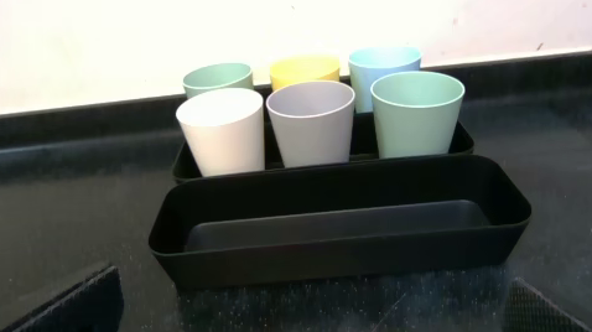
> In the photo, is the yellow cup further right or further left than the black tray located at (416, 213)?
Left.
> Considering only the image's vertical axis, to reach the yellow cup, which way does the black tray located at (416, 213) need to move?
Up.
